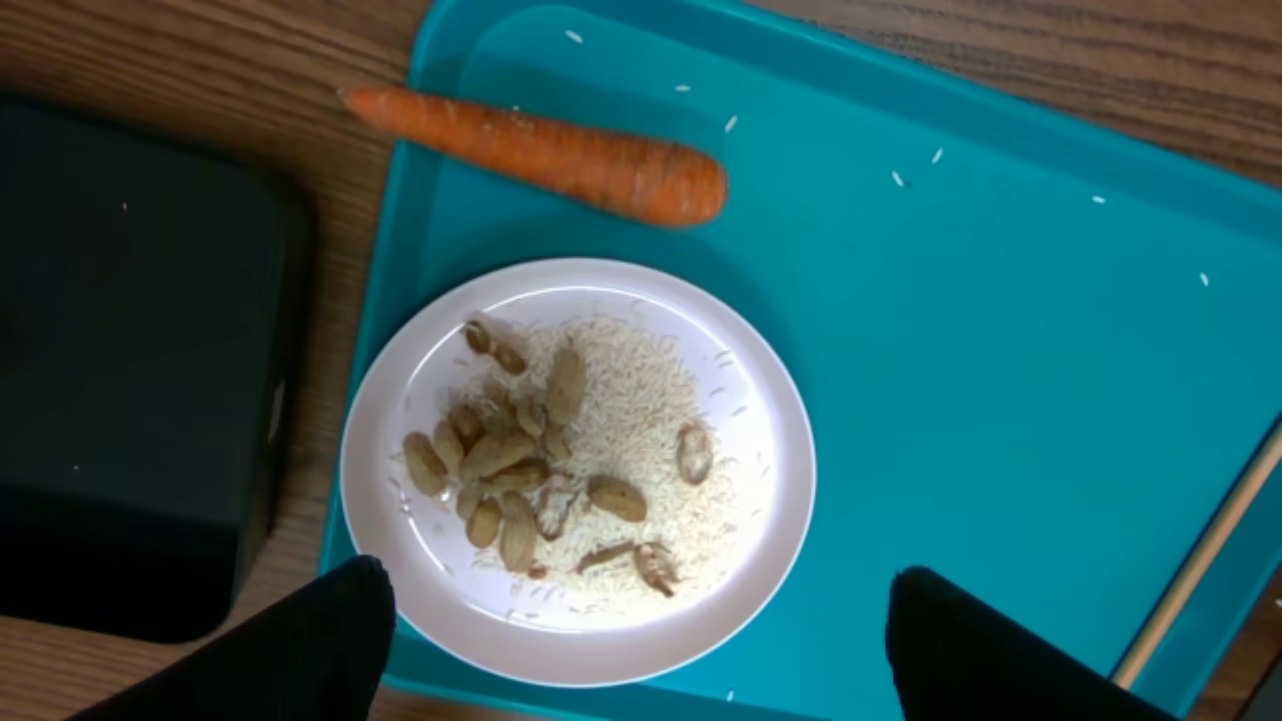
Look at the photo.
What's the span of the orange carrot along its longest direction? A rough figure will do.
0.13 m.
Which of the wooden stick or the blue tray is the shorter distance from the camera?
The blue tray.
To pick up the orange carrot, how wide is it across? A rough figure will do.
0.02 m.
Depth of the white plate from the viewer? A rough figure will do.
0.29 m.
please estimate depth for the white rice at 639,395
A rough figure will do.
0.26 m.
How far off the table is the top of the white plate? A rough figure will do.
0.02 m.
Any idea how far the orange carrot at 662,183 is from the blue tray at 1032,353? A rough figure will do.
0.18 m.
